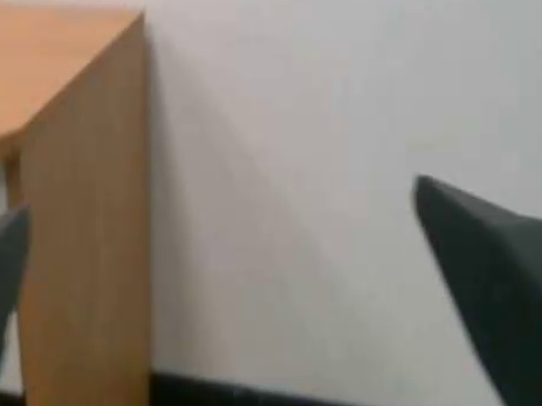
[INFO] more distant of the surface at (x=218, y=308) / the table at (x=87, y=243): surface at (x=218, y=308)
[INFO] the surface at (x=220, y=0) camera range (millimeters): 642
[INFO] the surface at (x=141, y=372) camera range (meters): 0.76
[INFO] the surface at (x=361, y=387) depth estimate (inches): 31
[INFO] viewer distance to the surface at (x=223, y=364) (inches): 32
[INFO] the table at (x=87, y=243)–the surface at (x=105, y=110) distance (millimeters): 97
